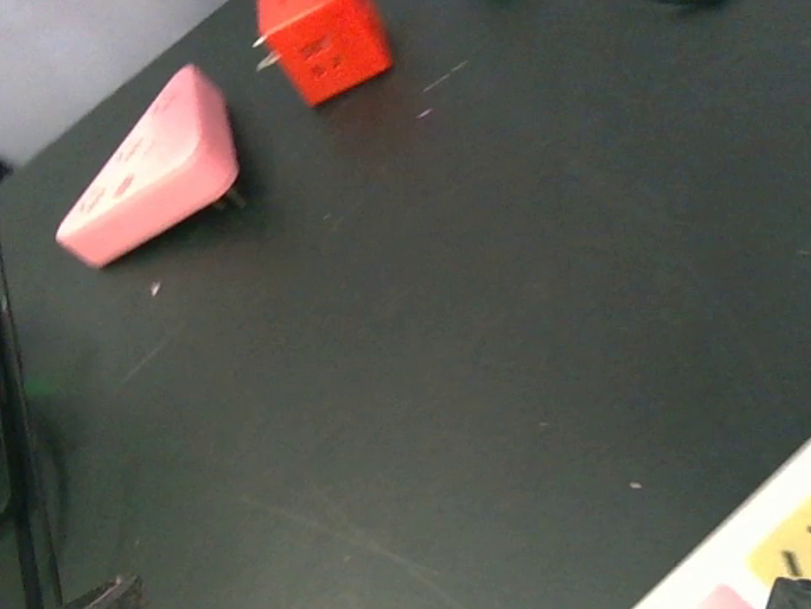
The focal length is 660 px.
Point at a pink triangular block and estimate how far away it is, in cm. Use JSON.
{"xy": [172, 166], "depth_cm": 38.0}
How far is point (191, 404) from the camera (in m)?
0.362
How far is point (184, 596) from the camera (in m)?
0.310
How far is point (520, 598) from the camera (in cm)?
25.1
